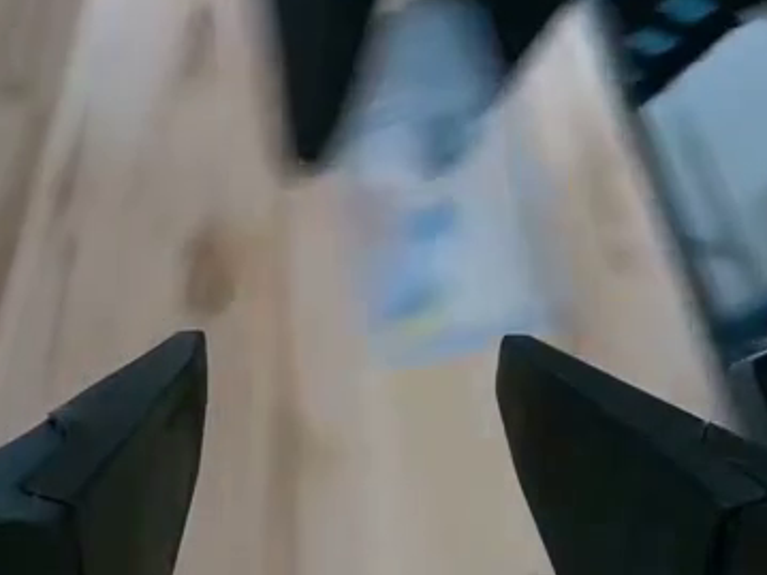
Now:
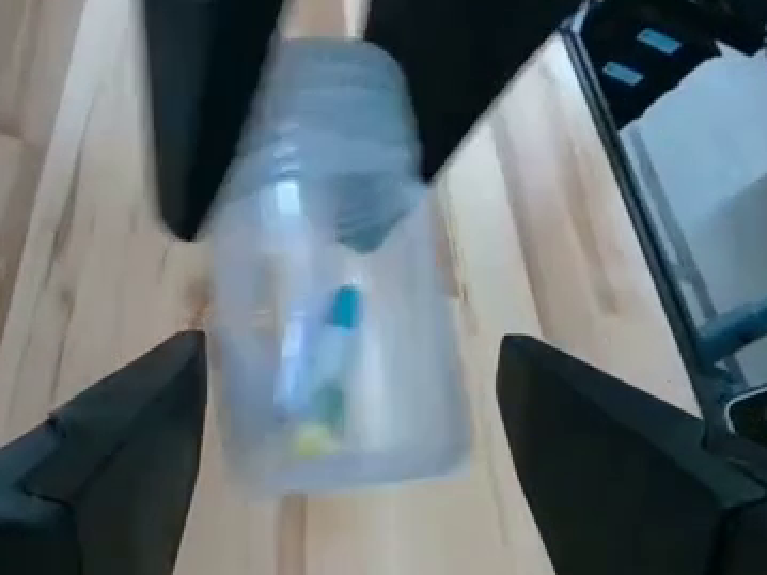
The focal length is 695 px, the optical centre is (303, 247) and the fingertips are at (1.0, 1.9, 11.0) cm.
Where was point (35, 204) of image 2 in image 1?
[41, 163]
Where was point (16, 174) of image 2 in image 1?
[23, 134]
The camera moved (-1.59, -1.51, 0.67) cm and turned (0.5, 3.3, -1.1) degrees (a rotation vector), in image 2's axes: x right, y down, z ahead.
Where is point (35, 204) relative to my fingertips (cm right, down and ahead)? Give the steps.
Match in image 1: (41, 163)
Lens distortion: small
Without the rotation = (41, 163) rotated by (-0.5, -3.3, 1.1) degrees = (-4, 162)
Shift in y = 162 - 204 = -42 px
Pixels from centre = 162 - 247 = -85 px
Depth = (focal length · move down - pixels from centre · move ahead) / shift = (695 · (-1.51) - (-85) · 0.67) / (-42) = (-1049.45 - (-56.95)) / (-42) = -992.5 / (-42) = 23.6 cm
Right of the camera = (x - centre x) · depth / focal length = (35 - 303) · 23.6 / 695 = -9.1 cm
Down from the camera = (y - centre y) · depth / focal length = (204 - 247) · 23.6 / 695 = -1.5 cm
From the fingertips = (right, down, depth) - fingertips = (-9.1, -1.5, 23.6) - (1.0, 1.9, 11.0) = (-10.1, -3.4, 12.6) cm
If I closed now, would that point be between the fingertips? no
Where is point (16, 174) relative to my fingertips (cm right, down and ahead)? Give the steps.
Match in image 1: (23, 134)
Lens distortion: small
Without the rotation = (23, 134) rotated by (-0.5, -3.3, 1.1) degrees = (-22, 132)
Shift in y = 132 - 174 = -42 px
Pixels from centre = 132 - 247 = -115 px
Depth = (focal length · move down - pixels from centre · move ahead) / shift = (695 · (-1.51) - (-115) · 0.67) / (-42) = (-1049.45 - (-77.05)) / (-42) = -972.4 / (-42) = 23.2 cm
Right of the camera = (x - centre x) · depth / focal length = (16 - 303) · 23.2 / 695 = -9.6 cm
Down from the camera = (y - centre y) · depth / focal length = (174 - 247) · 23.2 / 695 = -2.4 cm
From the fingertips = (right, down, depth) - fingertips = (-9.6, -2.4, 23.2) - (1.0, 1.9, 11.0) = (-10.6, -4.3, 12.2) cm
If I closed now, would that point be between the fingertips? no
